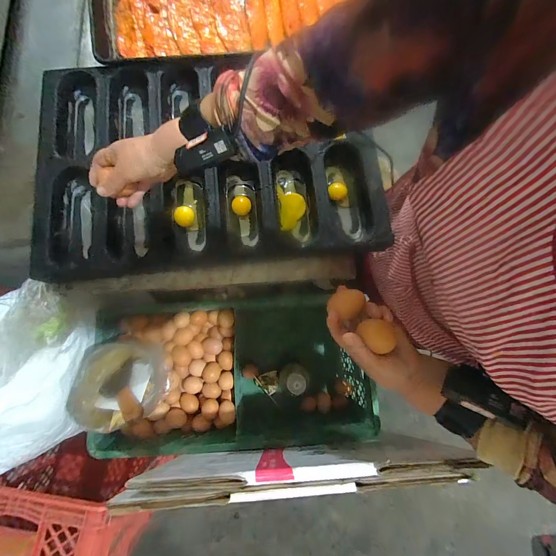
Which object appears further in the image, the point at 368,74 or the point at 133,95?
the point at 133,95

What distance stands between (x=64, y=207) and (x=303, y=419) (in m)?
0.705

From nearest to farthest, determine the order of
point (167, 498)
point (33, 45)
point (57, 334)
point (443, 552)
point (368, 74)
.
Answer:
point (368, 74) < point (167, 498) < point (57, 334) < point (33, 45) < point (443, 552)

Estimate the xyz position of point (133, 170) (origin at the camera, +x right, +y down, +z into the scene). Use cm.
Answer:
(-19.2, -14.2, 34.8)

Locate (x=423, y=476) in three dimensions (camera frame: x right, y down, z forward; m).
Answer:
(0.198, 0.272, 0.385)

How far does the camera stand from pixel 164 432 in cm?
67.4

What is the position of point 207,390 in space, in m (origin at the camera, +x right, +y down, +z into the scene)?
(-0.180, 0.284, 0.690)

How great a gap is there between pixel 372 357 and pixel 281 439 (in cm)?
41.7

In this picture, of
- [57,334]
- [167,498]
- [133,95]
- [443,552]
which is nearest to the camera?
[167,498]

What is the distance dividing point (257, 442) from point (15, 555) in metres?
0.453

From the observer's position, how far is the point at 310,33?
0.788ft

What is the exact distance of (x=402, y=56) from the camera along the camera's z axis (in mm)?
202

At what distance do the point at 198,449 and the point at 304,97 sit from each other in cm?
68.8

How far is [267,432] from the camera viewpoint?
25.72 inches

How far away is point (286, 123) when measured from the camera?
0.966ft

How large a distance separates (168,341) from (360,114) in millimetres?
652

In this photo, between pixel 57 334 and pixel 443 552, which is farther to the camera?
pixel 443 552

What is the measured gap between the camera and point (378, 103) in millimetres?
251

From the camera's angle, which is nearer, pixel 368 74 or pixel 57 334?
pixel 368 74

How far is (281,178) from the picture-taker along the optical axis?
0.507 m

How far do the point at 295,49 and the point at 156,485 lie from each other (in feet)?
1.798

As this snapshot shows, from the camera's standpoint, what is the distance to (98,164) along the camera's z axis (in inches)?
15.03

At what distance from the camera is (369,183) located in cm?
48.1
